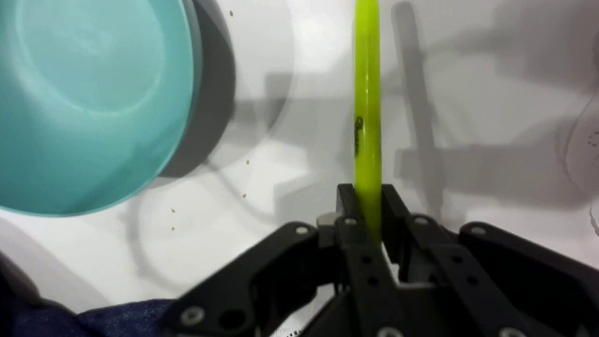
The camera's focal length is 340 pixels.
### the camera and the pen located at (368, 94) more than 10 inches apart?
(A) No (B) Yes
A

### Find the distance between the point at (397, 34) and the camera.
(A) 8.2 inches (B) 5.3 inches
A

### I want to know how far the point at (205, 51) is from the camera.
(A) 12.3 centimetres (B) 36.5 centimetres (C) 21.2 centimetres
C

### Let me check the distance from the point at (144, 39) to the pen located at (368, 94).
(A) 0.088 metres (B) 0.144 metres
B

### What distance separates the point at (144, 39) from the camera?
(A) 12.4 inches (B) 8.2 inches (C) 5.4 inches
B

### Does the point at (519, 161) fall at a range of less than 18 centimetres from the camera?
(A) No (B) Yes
A

